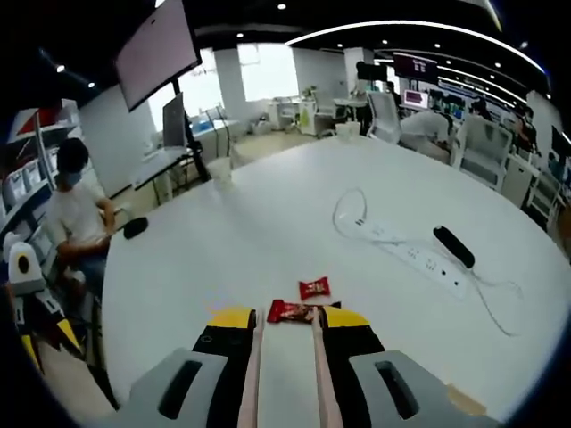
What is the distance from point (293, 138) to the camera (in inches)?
143.91

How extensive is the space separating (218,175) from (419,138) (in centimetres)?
169.0

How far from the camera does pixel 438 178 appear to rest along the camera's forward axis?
0.479 m

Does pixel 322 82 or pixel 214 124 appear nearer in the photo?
pixel 214 124

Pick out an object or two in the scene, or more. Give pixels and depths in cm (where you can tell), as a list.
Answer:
- white power strip (419, 253): 28.0 cm
- person (77, 214)

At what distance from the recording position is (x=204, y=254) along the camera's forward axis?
34.4 centimetres

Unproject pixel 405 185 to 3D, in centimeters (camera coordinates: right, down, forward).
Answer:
(33.1, -10.0, 45.7)

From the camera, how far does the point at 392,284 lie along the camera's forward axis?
24.8 centimetres

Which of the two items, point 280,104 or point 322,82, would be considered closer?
point 280,104

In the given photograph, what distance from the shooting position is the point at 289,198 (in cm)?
46.4

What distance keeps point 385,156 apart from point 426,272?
0.528 m

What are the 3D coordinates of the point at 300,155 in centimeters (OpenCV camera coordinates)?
(4.4, -24.9, 69.0)

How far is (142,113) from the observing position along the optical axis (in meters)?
2.625

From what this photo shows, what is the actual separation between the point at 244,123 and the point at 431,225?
4.870m

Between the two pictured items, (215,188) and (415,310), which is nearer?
(415,310)

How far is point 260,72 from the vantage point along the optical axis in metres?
3.728

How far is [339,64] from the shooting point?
445.2 cm

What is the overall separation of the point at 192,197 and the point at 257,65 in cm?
497.6
